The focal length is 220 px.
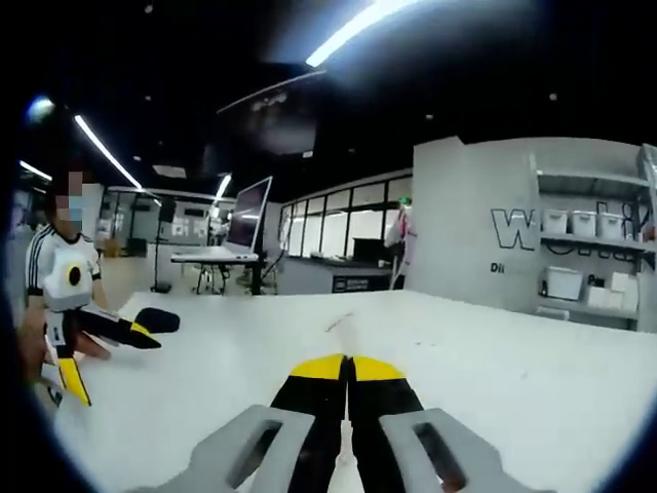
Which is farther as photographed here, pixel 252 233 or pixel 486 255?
pixel 486 255

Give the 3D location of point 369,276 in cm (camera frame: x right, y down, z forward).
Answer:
(32.0, 25.0, 258.9)

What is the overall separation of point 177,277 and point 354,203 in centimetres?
389.3

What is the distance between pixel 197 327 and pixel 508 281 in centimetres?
274.5

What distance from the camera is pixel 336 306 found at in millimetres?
681

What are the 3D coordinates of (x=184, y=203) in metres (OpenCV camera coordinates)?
(-3.893, -1.285, 4.175)

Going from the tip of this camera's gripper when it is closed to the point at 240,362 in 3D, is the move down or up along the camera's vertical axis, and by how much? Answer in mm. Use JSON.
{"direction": "down", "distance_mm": 103}

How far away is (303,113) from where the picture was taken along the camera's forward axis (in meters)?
0.554

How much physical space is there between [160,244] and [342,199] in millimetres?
3958

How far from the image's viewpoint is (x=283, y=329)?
0.435m

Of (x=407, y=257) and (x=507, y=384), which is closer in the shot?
(x=507, y=384)

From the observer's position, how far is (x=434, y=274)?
8.610 feet

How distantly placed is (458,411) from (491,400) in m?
0.061

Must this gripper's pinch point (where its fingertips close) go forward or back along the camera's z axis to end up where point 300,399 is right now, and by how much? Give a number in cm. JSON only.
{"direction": "back", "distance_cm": 6.3}

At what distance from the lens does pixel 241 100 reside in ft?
2.172

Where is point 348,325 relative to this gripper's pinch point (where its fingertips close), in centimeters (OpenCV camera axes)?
(0.4, 11.3, 38.3)

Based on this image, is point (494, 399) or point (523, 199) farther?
point (523, 199)

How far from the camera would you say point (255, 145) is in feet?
2.055

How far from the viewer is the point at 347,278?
2.422m

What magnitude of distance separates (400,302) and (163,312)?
778 mm

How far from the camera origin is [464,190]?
239.7 centimetres

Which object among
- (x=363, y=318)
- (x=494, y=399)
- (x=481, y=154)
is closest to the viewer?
(x=494, y=399)

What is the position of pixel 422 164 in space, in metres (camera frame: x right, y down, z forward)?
(1.156, -1.319, 2.787)

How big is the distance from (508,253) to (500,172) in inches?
40.44

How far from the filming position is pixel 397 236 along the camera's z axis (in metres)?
2.715

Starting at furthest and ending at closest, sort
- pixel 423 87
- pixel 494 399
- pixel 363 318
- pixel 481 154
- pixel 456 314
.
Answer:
1. pixel 481 154
2. pixel 423 87
3. pixel 456 314
4. pixel 363 318
5. pixel 494 399

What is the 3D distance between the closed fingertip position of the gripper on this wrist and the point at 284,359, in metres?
0.230
